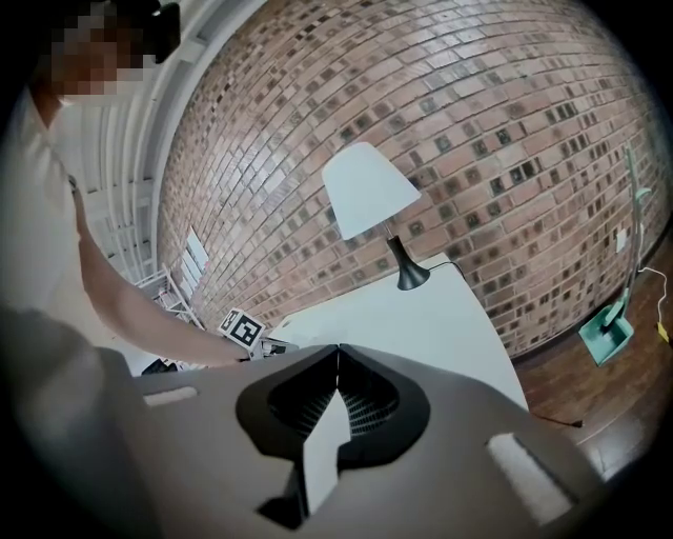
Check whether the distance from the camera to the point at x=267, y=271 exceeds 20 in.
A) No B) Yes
B
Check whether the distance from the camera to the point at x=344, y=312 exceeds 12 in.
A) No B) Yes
B
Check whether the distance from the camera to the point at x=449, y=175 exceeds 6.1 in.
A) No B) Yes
B
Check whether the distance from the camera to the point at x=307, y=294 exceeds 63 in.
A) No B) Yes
A
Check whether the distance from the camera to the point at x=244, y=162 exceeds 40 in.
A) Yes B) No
B
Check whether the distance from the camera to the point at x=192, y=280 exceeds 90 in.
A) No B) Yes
A
